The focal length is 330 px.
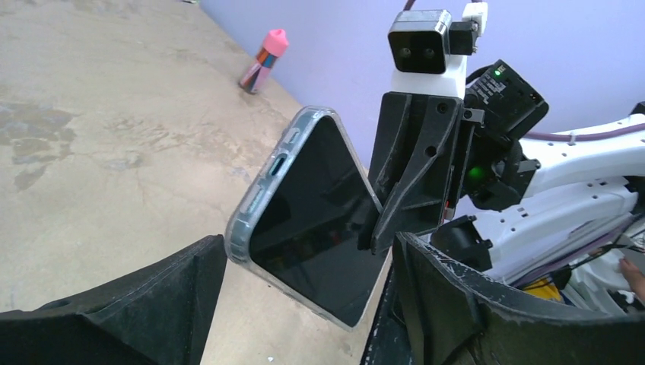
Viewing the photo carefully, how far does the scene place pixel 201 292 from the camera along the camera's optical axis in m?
0.12

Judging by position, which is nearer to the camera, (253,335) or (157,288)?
(157,288)

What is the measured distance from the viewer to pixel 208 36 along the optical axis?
703mm

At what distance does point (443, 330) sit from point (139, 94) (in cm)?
48.7

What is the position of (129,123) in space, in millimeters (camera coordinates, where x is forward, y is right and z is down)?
(400, -244, -77)

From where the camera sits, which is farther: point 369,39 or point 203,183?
point 369,39

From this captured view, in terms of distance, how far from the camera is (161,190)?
36.6 cm

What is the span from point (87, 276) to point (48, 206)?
7.4 cm

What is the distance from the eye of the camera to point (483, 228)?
47.3cm

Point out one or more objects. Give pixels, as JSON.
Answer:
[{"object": "clear case", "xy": [259, 199]}]

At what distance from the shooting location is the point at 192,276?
0.357 ft

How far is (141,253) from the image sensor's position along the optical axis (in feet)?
1.00

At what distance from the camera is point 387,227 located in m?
0.21

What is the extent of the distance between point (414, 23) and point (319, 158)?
15.9cm

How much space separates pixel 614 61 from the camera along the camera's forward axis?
577mm

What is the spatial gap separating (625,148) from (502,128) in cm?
18.6

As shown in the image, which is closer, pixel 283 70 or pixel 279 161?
pixel 279 161

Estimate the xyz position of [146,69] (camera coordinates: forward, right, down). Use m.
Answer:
(0.492, -0.275, -0.176)
